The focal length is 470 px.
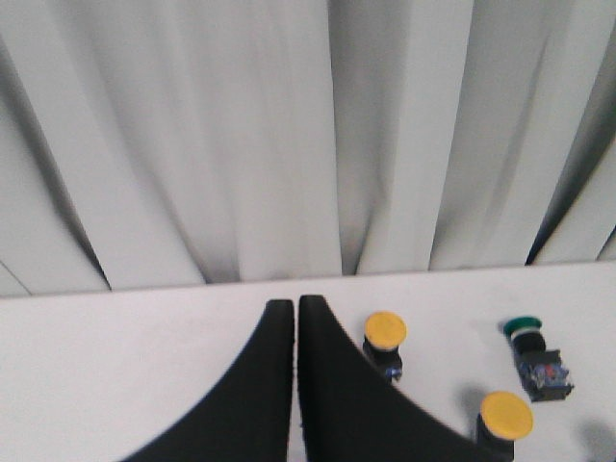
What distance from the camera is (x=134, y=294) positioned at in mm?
588

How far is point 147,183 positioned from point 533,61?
0.37 meters

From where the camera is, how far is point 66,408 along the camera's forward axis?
18.98 inches

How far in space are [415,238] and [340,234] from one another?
0.288 ft

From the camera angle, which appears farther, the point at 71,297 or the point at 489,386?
the point at 71,297

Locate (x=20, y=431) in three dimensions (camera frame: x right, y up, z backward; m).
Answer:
(-0.283, -0.218, -0.466)

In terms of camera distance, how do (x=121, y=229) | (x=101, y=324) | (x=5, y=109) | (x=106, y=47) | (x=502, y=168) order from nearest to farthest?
(x=106, y=47)
(x=5, y=109)
(x=502, y=168)
(x=121, y=229)
(x=101, y=324)

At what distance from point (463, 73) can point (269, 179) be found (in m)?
0.20

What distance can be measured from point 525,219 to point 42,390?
548 millimetres

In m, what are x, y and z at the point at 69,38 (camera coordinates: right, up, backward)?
(-0.179, 0.129, -0.358)

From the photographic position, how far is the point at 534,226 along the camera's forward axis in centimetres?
53.7

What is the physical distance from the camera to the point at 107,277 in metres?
0.57

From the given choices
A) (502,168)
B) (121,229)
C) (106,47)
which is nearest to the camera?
(106,47)

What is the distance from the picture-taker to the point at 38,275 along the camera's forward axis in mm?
562

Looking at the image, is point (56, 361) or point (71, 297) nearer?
point (56, 361)

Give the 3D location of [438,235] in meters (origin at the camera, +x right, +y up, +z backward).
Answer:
(0.155, -0.030, -0.564)

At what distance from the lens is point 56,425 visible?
0.47 m

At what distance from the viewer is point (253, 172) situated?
1.525 feet

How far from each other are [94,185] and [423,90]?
1.041 ft

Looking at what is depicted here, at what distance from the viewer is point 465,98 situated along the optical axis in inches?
17.13

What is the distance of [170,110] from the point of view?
438 mm

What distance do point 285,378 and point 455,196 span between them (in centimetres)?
46.4
